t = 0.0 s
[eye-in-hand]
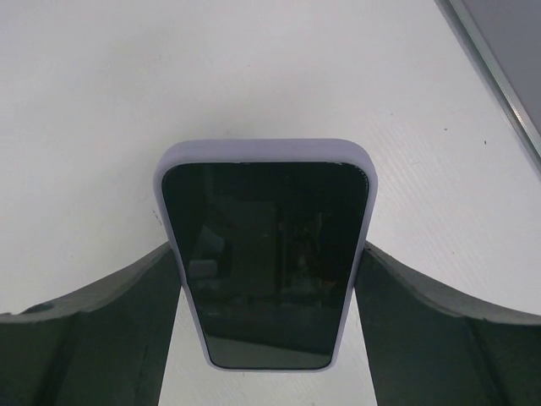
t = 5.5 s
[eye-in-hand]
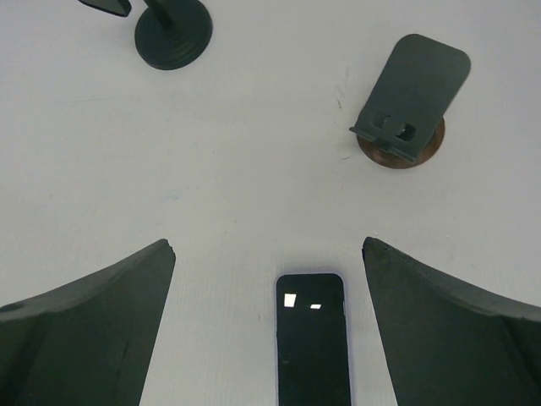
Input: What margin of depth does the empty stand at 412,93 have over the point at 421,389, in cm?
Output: 20.5
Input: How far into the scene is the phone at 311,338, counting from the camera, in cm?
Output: 32.8
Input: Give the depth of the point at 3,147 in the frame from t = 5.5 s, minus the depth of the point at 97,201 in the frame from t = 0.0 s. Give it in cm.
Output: 21.2
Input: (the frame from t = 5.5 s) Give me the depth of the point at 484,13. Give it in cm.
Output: 38.2
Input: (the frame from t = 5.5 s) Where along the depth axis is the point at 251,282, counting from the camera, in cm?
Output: 36.4
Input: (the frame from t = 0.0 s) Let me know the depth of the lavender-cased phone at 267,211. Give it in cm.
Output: 11.8
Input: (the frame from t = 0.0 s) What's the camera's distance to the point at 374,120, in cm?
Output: 27.0
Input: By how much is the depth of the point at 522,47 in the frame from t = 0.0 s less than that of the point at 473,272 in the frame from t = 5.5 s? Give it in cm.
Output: 4.9
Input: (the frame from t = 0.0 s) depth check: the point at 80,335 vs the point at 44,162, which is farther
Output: point at 44,162
